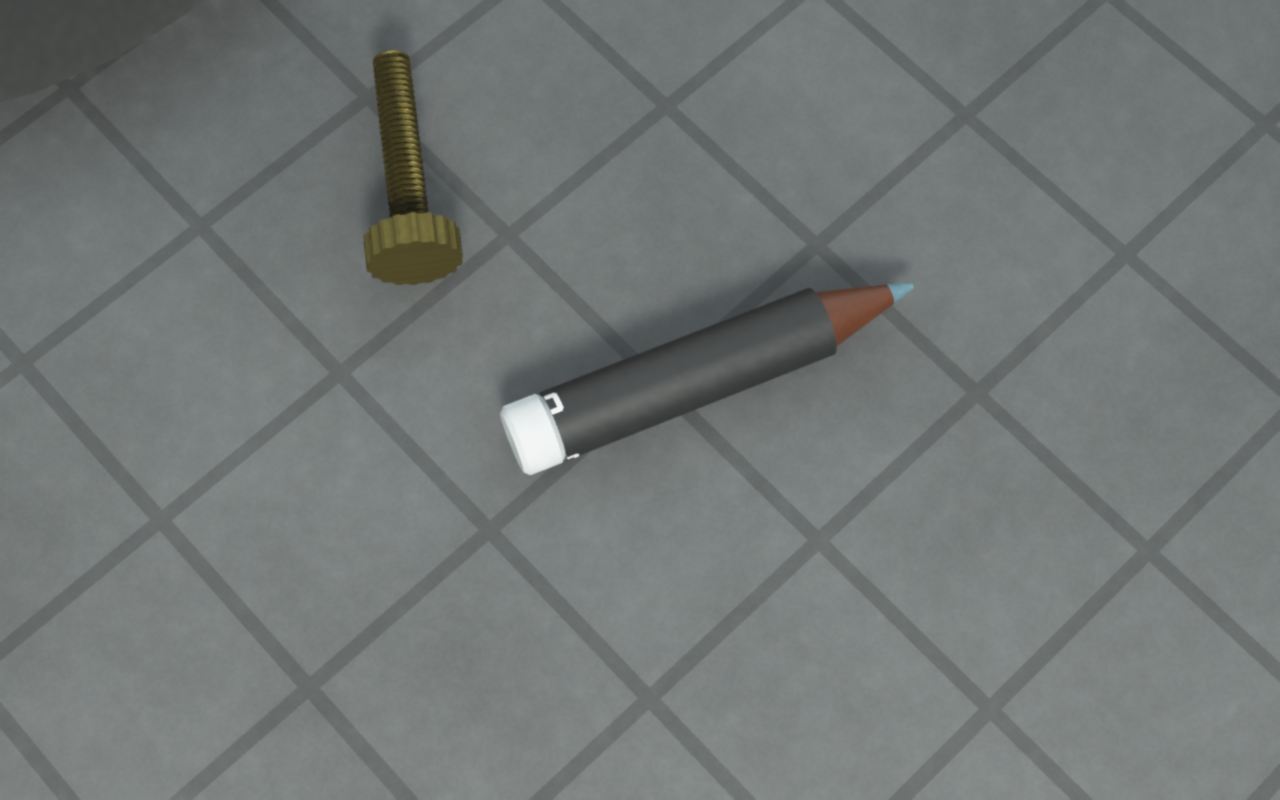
If you measured straight from the marker near (x=688, y=373) to the bolt near (x=410, y=227) with a ruler, what would you get?

Approximately 6.1 cm

If you measured straight from point (x=1143, y=448) to point (x=781, y=625) with a ruler, what would you get?

Approximately 8.0 cm

If you measured straight from point (x=409, y=578) to point (x=740, y=279) with a ruler, what would you get?

Approximately 9.0 cm

If you measured straight from point (x=91, y=17) to point (x=973, y=509) with a ruler, what would you get?

Approximately 20.5 cm

How far does the camera sit from the marker near (x=688, y=373)?

Approximately 34.7 cm

10 cm — is point (x=781, y=625) closer than that to the camera? (Y/N)

N

